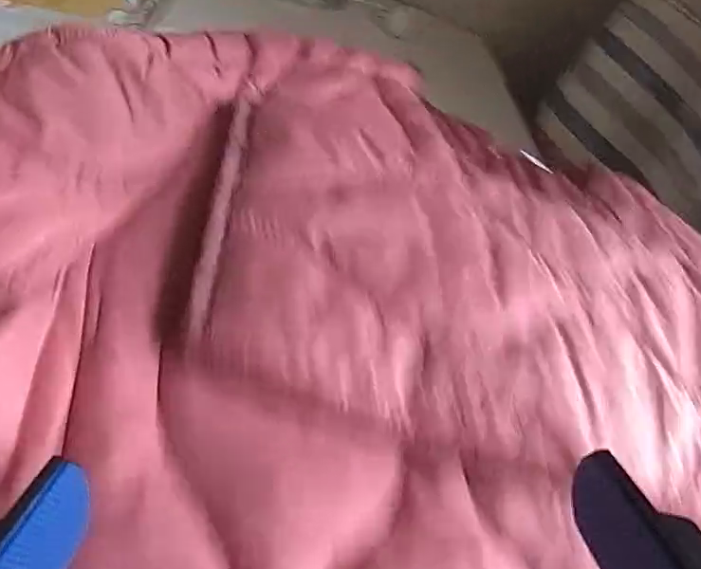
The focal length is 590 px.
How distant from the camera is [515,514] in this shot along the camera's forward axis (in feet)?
0.473

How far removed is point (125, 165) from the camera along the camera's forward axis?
0.180m

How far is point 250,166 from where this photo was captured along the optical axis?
186mm

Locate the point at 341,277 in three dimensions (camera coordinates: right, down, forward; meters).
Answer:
(-0.002, -0.002, 0.172)

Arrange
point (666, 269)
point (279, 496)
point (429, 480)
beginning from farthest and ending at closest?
point (666, 269) → point (429, 480) → point (279, 496)

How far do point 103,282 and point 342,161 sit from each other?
9.9 cm

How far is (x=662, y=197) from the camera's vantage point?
0.688 metres

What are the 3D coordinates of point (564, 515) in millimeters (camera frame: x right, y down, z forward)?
(62, 66, 151)

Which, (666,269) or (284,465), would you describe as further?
(666,269)

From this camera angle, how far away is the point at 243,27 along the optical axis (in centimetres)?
65.0

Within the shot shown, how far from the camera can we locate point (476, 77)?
0.822 meters

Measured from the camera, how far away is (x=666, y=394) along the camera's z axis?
0.702 feet

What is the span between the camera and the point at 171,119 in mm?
201

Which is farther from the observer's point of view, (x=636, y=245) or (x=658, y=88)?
(x=658, y=88)

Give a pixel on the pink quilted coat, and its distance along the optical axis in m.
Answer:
(295, 280), 0.161 m

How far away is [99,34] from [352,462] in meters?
0.197

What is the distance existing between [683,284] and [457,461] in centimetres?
21.3

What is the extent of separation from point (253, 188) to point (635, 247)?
0.695 feet
